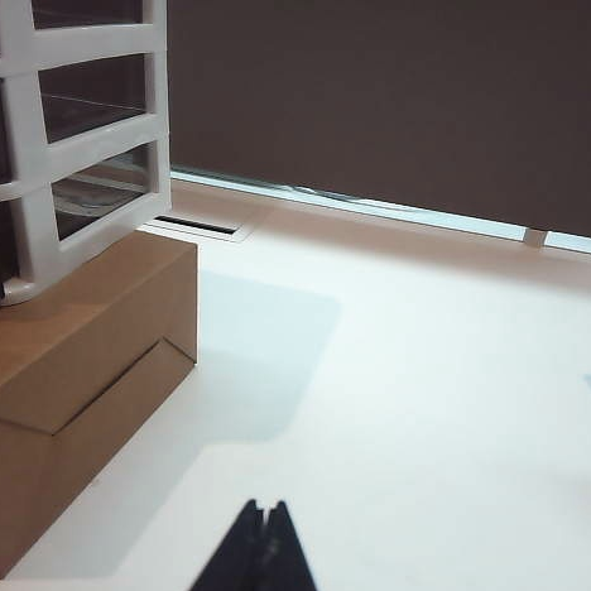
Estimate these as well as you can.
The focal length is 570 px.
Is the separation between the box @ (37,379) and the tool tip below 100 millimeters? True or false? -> false
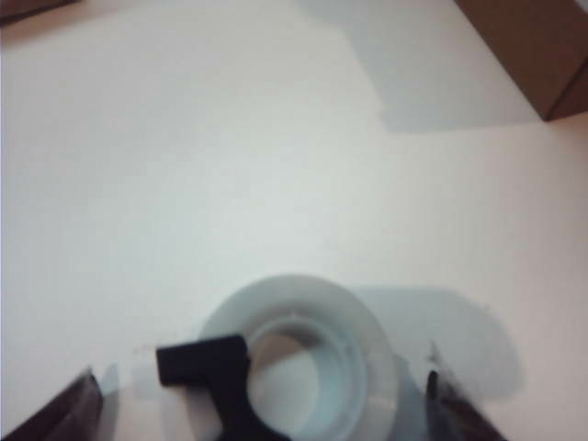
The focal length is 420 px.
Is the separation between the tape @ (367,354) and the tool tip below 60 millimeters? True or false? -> true
